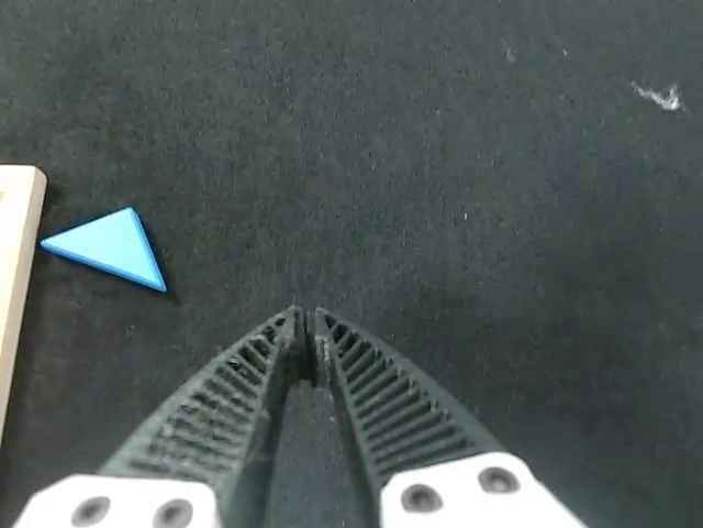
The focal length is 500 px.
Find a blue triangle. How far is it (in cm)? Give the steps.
Pixel: (111, 244)
Edges: (101, 270), (123, 209)
Apparent span = √((123 − 101)² + (270 − 209)²) = 65 px
Physical span ≈ 2.4 cm
Distance = focal length × physical span ÷ apparent span = 500 × 2.4 ÷ 65 = 18.5 cm
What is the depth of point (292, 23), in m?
0.229
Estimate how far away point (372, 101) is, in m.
0.218
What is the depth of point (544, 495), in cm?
7.5
